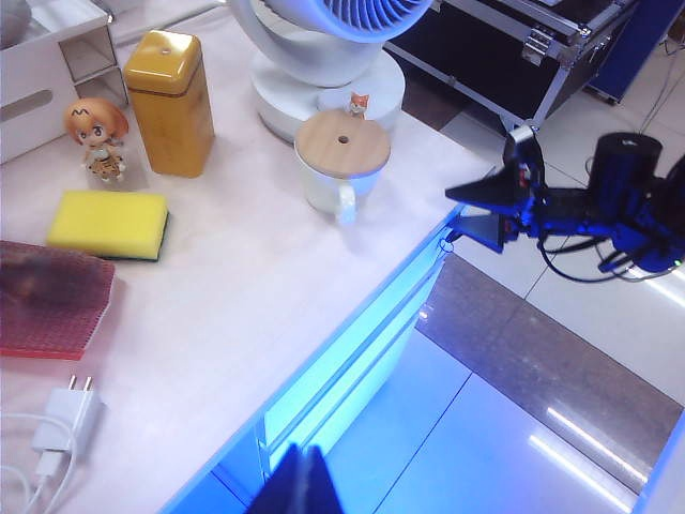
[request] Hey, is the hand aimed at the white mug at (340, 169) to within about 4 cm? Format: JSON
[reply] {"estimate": false}
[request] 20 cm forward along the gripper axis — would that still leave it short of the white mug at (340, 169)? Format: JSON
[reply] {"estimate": true}
